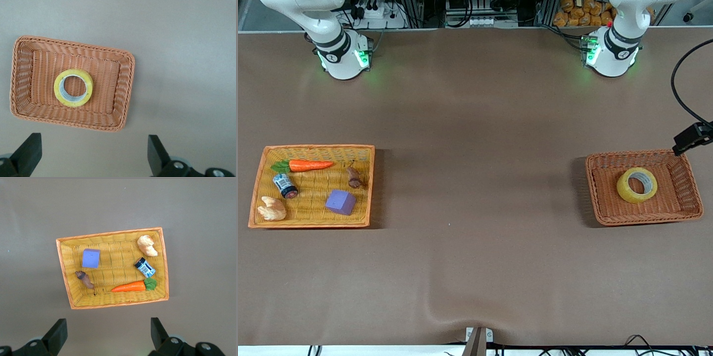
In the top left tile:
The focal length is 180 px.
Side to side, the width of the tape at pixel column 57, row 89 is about 11.5 centimetres.
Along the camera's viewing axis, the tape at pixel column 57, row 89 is 53.0 centimetres out.
